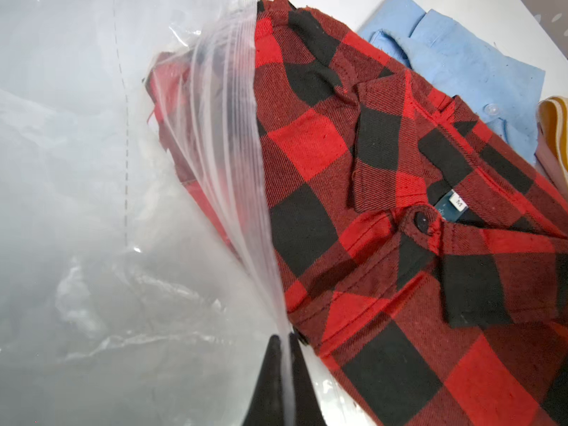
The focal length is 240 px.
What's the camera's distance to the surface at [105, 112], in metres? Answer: 0.163 m
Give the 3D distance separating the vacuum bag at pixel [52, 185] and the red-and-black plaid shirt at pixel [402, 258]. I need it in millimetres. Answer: 208 mm
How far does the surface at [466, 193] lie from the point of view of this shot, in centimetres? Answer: 16.0 cm
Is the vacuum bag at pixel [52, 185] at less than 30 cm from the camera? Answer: yes
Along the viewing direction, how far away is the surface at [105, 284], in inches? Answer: 5.2 in
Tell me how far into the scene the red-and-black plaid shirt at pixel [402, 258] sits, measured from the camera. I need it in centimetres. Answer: 13.4 cm
